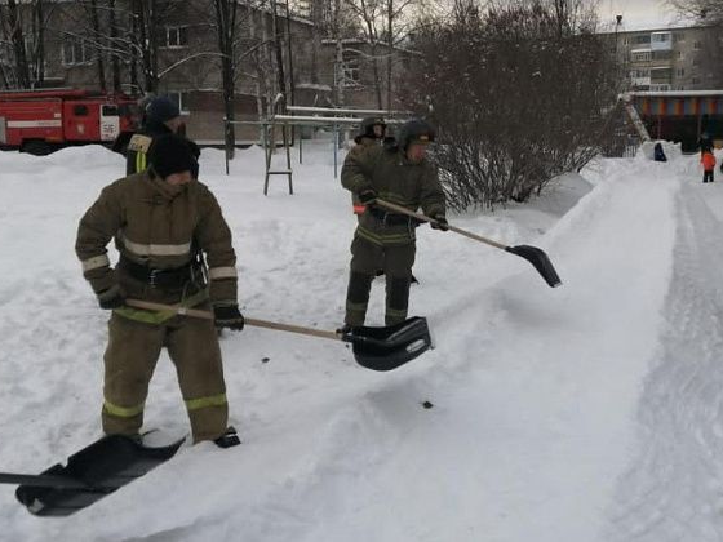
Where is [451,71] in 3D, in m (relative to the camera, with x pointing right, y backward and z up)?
(1.36, -12.83, 3.03)

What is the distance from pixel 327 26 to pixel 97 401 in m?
30.7

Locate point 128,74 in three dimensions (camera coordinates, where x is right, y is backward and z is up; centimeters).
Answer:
(-844, -3115, 715)

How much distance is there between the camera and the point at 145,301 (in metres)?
3.99

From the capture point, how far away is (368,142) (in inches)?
301

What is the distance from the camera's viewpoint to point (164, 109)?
5.43 m

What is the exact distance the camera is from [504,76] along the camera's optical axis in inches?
499

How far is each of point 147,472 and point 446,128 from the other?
9699mm

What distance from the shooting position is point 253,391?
5.18 m

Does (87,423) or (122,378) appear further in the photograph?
(87,423)

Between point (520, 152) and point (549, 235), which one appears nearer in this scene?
point (549, 235)

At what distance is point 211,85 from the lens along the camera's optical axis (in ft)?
113

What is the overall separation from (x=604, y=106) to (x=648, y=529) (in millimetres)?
15385

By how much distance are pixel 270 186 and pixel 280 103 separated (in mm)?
9699

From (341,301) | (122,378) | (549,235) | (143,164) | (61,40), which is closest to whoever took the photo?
(122,378)

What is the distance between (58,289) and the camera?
7209 mm

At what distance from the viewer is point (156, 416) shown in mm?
4729

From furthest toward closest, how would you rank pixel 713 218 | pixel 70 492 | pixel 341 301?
pixel 713 218 → pixel 341 301 → pixel 70 492

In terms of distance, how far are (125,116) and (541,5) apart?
1332 cm

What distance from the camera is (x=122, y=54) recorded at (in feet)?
87.8

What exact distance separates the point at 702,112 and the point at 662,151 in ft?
22.1

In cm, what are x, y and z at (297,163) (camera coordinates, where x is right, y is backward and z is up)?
(-169, -2267, 287)

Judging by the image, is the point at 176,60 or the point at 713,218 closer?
the point at 713,218
